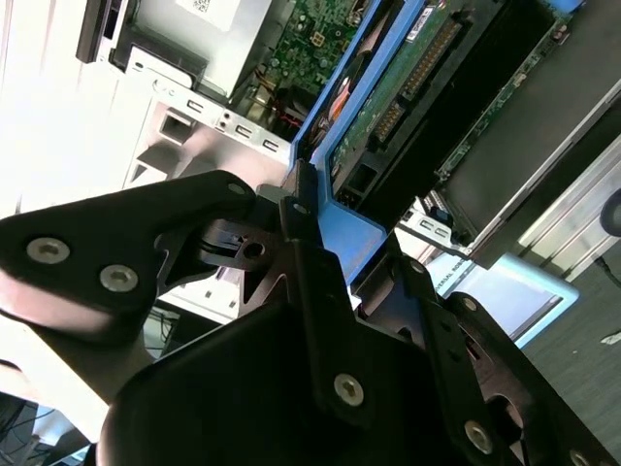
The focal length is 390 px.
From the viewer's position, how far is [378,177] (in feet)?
0.435

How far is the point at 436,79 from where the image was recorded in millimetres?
116

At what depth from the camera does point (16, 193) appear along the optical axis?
50.2 centimetres

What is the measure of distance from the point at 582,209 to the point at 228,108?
47.1 cm

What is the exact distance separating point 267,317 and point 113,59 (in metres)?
0.258

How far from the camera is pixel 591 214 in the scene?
19.65 inches

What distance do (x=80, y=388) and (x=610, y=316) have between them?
214.3 cm

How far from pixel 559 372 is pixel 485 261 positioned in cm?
199.0

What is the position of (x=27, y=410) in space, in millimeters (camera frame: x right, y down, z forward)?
(-1383, 884, 1865)

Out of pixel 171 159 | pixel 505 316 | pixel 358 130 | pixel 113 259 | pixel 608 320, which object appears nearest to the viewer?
pixel 113 259

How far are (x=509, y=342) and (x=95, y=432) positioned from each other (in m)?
0.105

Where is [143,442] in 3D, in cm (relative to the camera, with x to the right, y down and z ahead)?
(-2.2, 2.8, 5.1)

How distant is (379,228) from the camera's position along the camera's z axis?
0.434 feet

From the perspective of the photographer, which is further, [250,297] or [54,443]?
[54,443]

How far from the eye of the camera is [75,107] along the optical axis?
442 millimetres

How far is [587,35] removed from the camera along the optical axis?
0.343 meters

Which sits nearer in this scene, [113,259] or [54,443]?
[113,259]

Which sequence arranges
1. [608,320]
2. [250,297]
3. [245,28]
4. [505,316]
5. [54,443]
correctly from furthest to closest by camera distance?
[54,443]
[608,320]
[505,316]
[245,28]
[250,297]

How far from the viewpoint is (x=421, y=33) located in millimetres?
124

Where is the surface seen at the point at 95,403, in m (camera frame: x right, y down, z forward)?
(-0.034, 0.028, 0.061)

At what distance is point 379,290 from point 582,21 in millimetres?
390

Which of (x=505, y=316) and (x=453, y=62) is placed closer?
(x=453, y=62)

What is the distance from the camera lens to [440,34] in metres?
0.114
